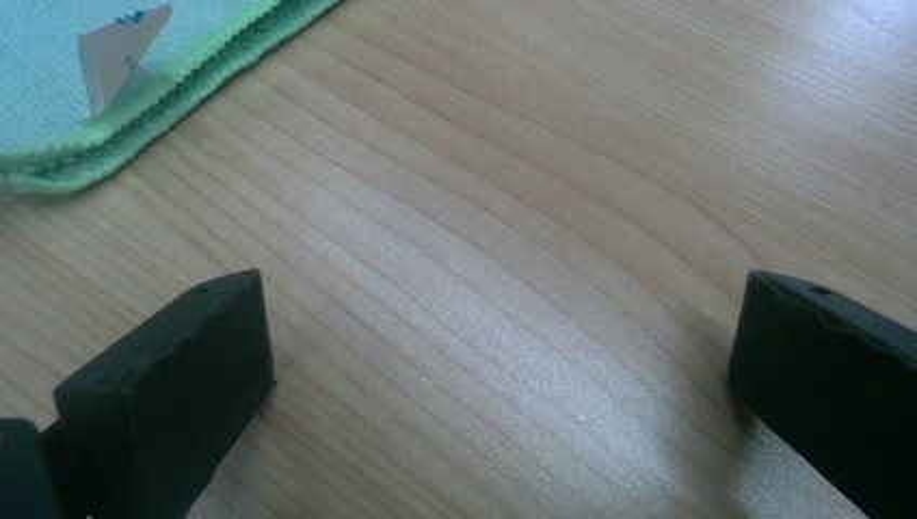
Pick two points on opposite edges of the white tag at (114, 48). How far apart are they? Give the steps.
True size ≈ 1.2 cm
Opposite edges: (89, 32), (137, 64)
Size in the image = √((137 - 89)² + (64 - 32)²) = 58 px
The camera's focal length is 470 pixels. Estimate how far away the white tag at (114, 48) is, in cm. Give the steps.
Distance from the camera = focal length × true size / size in the image = 470 × 1.2 / 58 = 9.7 cm
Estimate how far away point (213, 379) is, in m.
0.068
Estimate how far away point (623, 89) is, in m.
0.132
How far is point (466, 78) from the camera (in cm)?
13.3
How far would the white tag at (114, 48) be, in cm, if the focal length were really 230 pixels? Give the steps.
Distance from the camera = focal length × true size / size in the image = 230 × 1.2 / 58 = 4.8 cm
